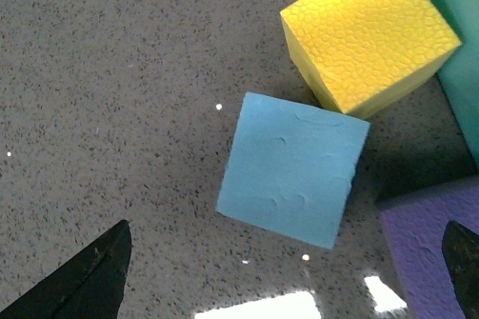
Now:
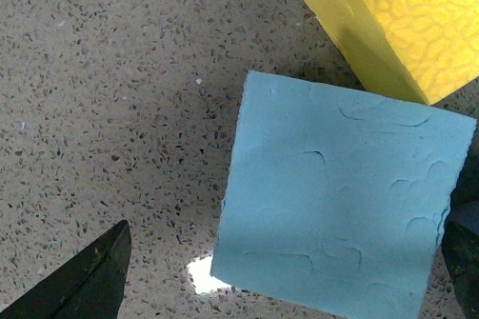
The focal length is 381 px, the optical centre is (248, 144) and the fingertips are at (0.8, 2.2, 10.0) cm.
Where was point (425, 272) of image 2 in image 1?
[340, 210]
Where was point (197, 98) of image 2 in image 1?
[217, 117]
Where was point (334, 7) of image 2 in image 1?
[302, 61]
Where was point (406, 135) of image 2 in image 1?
[331, 130]
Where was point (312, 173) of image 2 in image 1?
[278, 150]
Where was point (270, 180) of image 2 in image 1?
[255, 153]
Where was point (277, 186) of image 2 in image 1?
[258, 157]
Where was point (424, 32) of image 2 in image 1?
[340, 74]
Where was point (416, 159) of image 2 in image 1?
[336, 144]
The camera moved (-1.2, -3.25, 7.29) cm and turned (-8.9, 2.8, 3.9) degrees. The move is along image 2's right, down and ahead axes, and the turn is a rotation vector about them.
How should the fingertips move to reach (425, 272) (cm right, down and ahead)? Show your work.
In image 1: (340, 210)
Lens distortion: small
With the camera's turn undone = (340, 210) rotated by (8.9, -2.8, -3.9) degrees = (322, 144)
Shift in y = 144 − 272 = -128 px
Pixels from centre = 144 − 144 = 0 px
Depth = (focal length × move down − pixels from centre × move ahead) ÷ shift = (381 × (-3.25) − 0 × 7.29) ÷ (-128) = (-1238.25 − 0) ÷ (-128) = -1238.25 ÷ (-128) = 9.7 cm
Right of the camera = (x − centre x) × depth ÷ focal length = (425 − 248) × 9.7 ÷ 381 = 4.5 cm
Down from the camera = (y − centre y) × depth ÷ focal length = (272 − 144) × 9.7 ÷ 381 = 3.3 cm
Offset = (right, down, depth) − fingertips = (4.5, 3.3, 9.7) − (0.8, 2.2, 10.0) = (3.7, 1.1, -0.3) cm
Between the fingers? maybe
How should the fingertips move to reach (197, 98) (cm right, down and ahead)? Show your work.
In image 1: (217, 117)
Lens distortion: small
With the camera's turn undone = (217, 117) rotated by (8.9, -2.8, -3.9) degrees = (193, 59)
Shift in y = 59 − 98 = -39 px
Pixels from centre = 59 − 144 = -85 px
Depth = (focal length × move down − pixels from centre × move ahead) ÷ shift = (381 × (-3.25) − (-85) × 7.29) ÷ (-39) = (-1238.25 − (-619.65)) ÷ (-39) = -618.6 ÷ (-39) = 15.9 cm
Right of the camera = (x − centre x) × depth ÷ focal length = (197 − 248) × 15.9 ÷ 381 = -2.1 cm
Down from the camera = (y − centre y) × depth ÷ focal length = (98 − 144) × 15.9 ÷ 381 = -1.9 cm
Offset = (right, down, depth) − fingertips = (-2.1, -1.9, 15.9) − (0.8, 2.2, 10.0) = (-2.9, -4.1, 5.9) cm
Between the fingers? no
